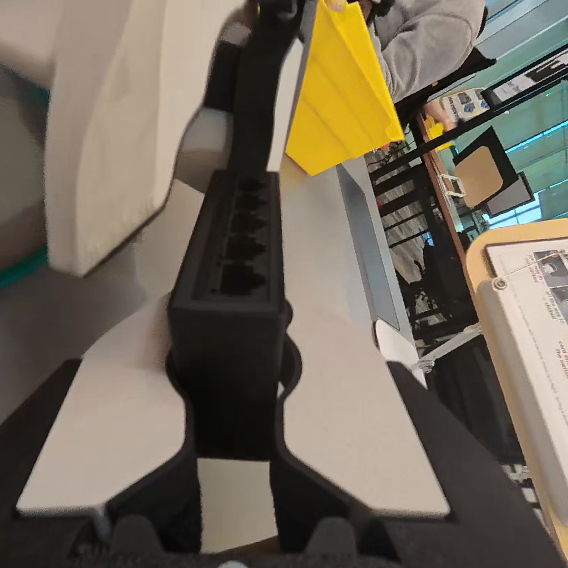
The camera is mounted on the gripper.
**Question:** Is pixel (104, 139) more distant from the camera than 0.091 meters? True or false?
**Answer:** false

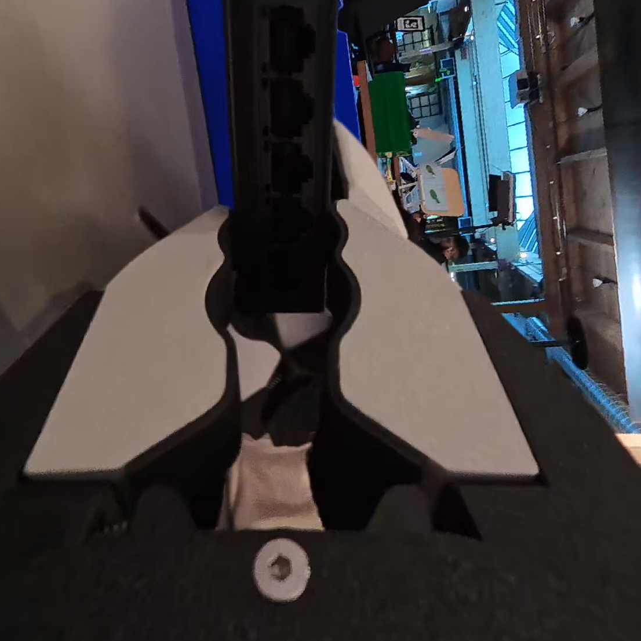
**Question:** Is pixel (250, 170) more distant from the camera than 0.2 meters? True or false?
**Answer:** false

